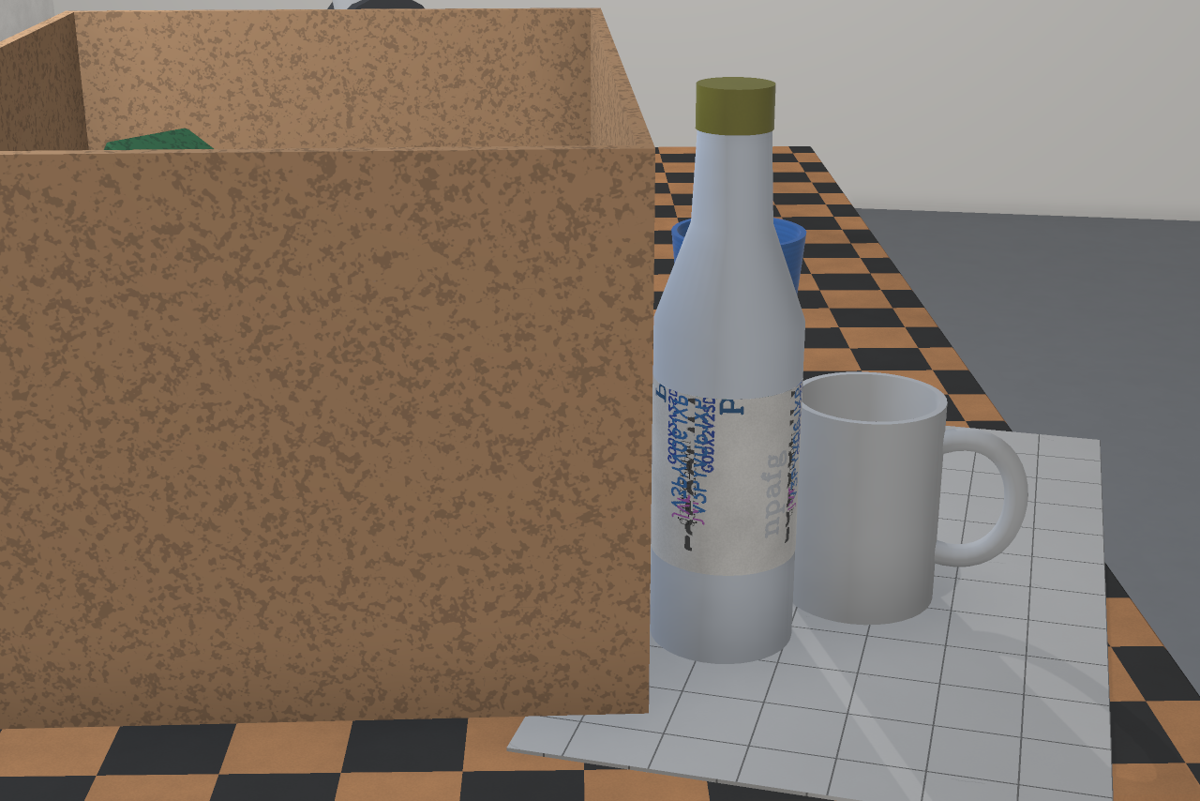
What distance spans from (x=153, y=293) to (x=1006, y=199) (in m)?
3.681

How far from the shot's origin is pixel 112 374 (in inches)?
22.82

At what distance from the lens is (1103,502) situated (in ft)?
7.848

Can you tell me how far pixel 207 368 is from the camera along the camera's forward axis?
58.0 cm

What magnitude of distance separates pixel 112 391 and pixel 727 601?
0.827 feet

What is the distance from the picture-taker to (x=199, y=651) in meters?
0.618

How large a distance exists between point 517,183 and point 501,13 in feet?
1.293

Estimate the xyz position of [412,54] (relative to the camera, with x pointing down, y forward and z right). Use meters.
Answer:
(-0.196, 0.934, -0.106)

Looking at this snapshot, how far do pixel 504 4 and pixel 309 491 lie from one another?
3620 mm

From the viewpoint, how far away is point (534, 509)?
60.5cm

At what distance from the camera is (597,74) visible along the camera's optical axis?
0.853 meters

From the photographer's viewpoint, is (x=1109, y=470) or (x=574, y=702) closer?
(x=574, y=702)

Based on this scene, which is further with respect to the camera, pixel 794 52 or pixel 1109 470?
pixel 794 52

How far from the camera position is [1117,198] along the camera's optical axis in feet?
13.099

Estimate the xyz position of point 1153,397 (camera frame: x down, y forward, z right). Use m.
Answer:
(-0.006, 2.811, 0.945)

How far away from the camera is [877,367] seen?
1028 millimetres

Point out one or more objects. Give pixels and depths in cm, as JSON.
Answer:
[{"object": "bottle", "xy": [727, 400], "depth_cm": 63.3}]
